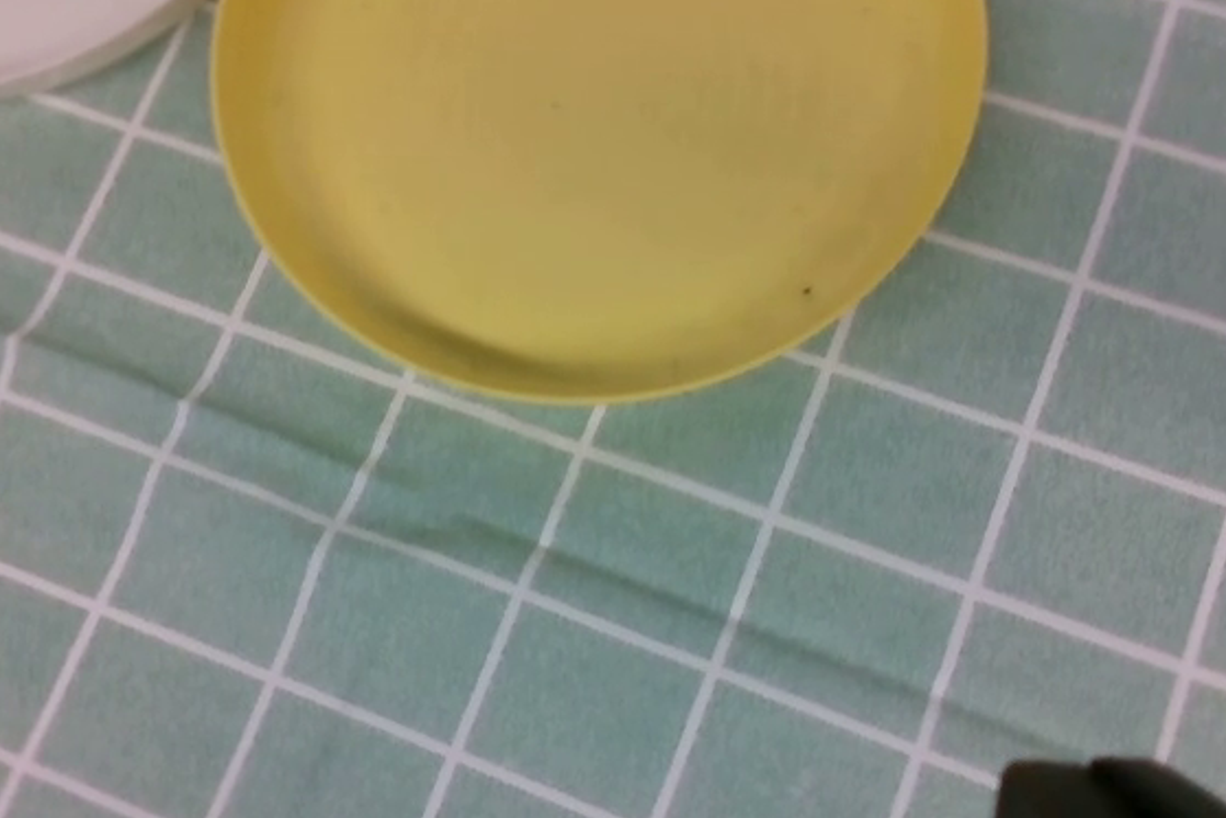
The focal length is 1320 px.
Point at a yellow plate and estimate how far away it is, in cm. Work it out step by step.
Pixel: (604, 143)
Edges: (229, 174), (957, 174)
Apparent size = 957 − 229 = 728 px
True size ≈ 17.9 cm
Distance from the camera = focal length × true size / apparent size = 1320 × 17.9 / 728 = 32.5 cm
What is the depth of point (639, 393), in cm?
30.7
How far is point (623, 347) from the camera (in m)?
0.33
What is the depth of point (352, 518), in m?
0.33
